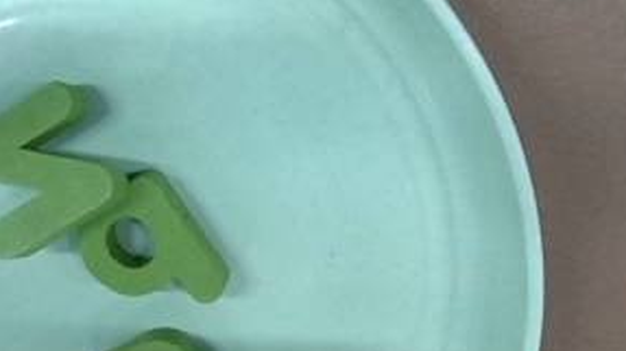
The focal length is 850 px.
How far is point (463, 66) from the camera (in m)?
0.163
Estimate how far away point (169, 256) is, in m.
0.186
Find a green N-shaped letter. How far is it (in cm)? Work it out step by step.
Location: (1, 153)
Opposite edges: (5, 114), (71, 227)
Apparent size = sqrt((71 - 5)^2 + (227 - 114)^2) = 131 px
Physical size: about 2.8 cm
Depth = focal length * physical size / apparent size = 850 * 2.8 / 131 = 18.2 cm
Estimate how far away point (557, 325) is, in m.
0.197
